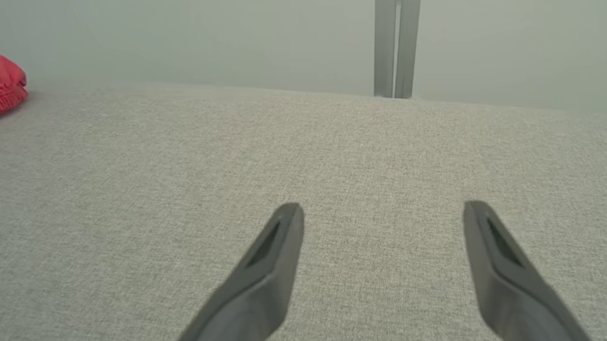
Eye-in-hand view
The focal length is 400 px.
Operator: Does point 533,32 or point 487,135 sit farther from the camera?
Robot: point 533,32
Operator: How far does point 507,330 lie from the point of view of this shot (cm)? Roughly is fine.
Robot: 7 cm
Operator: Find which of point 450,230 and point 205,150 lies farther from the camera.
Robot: point 205,150
